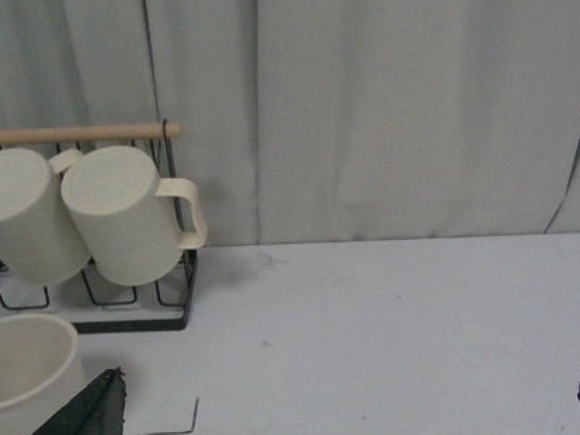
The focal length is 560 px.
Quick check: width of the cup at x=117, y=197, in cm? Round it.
about 10 cm

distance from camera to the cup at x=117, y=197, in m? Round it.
about 0.42 m

